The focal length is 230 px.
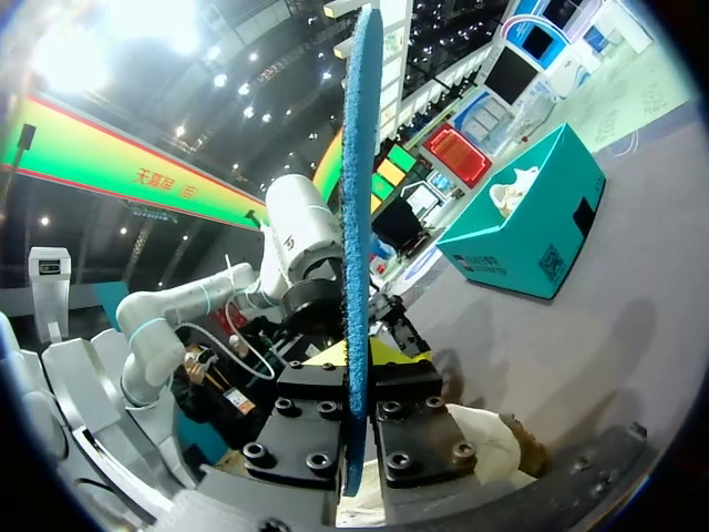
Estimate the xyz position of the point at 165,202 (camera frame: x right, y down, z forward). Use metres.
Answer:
(-4.859, -1.324, 4.298)

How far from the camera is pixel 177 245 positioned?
5306mm

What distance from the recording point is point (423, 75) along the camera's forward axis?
6665 millimetres

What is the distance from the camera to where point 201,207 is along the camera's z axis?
206.68 inches

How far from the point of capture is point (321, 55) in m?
4.636

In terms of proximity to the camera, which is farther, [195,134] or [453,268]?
[195,134]

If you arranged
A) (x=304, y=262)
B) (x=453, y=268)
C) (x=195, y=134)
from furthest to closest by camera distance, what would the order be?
(x=195, y=134), (x=453, y=268), (x=304, y=262)

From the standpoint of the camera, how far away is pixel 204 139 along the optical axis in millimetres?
4345

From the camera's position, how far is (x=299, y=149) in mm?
6746

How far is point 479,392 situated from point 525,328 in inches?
4.47

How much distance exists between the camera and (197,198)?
503.9cm

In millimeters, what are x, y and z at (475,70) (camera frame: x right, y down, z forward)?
(4682, -7442, 6399)

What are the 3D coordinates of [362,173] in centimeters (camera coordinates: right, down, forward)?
(0.1, -2.2, 6.2)

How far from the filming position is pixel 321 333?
0.824ft

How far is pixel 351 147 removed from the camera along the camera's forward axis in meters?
0.060

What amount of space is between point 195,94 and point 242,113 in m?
1.422

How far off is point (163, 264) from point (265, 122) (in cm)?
507.7

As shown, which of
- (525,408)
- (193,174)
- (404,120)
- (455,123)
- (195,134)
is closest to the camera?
(525,408)

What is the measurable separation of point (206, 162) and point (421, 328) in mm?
6404

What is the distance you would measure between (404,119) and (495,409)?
9408 mm

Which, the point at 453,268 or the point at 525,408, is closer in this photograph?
the point at 525,408

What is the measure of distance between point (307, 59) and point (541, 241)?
22.495 ft

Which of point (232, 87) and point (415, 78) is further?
point (415, 78)
